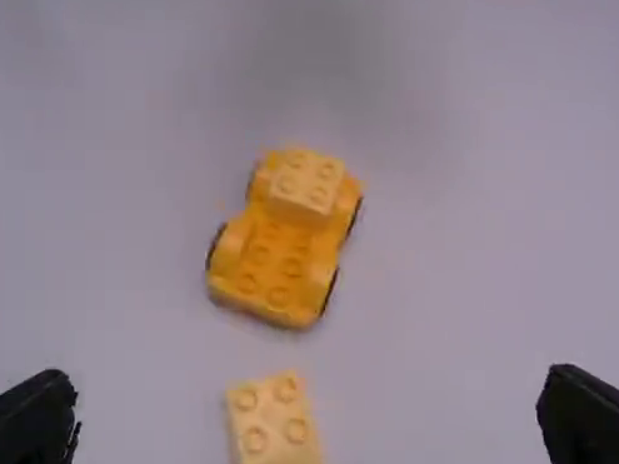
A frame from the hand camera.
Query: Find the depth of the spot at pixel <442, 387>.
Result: 23.8 cm
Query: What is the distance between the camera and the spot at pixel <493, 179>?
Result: 32.5 cm
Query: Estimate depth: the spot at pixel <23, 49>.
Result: 30.8 cm
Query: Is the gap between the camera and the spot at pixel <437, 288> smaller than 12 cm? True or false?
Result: false
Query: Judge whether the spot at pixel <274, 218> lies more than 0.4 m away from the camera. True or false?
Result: false
